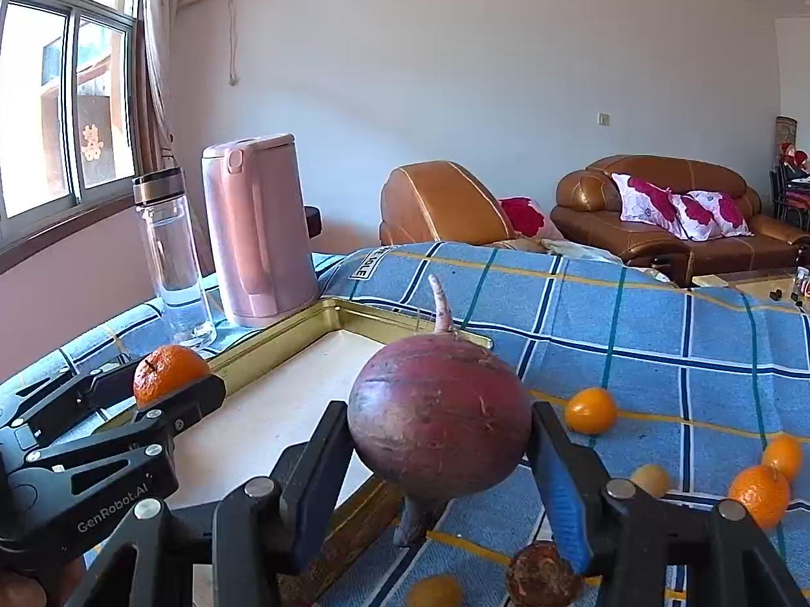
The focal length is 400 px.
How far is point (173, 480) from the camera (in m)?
0.113
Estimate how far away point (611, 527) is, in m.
0.061
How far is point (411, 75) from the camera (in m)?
2.184
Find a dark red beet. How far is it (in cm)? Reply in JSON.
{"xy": [437, 409], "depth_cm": 9.3}
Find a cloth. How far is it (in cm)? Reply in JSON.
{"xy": [710, 371], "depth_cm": 30.7}
